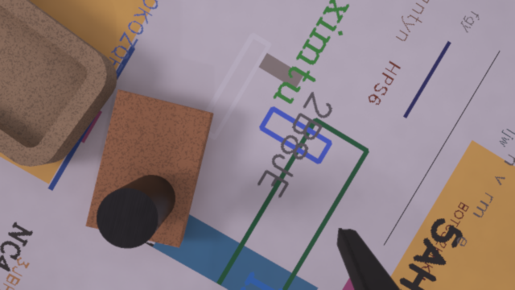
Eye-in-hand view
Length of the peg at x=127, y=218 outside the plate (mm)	42
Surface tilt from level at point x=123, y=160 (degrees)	0
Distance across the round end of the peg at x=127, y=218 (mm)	22
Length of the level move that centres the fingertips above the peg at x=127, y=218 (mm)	19
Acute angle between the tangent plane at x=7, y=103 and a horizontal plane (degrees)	0
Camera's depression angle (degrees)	86
